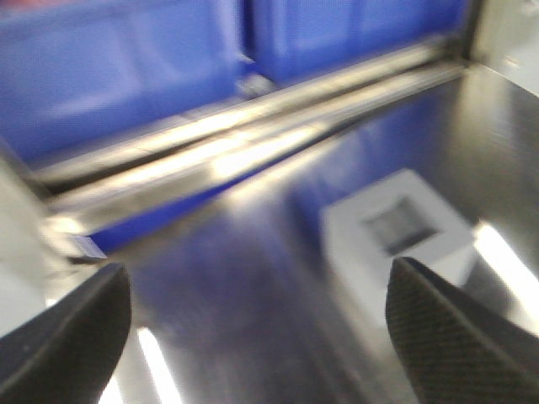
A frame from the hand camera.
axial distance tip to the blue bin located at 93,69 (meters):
0.366
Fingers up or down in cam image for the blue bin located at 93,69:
up
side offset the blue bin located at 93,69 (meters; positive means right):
-0.175
